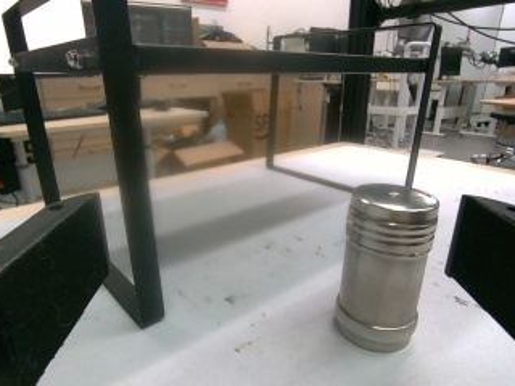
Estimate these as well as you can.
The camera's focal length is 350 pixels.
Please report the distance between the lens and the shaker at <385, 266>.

163 mm.

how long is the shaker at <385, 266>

86 mm.

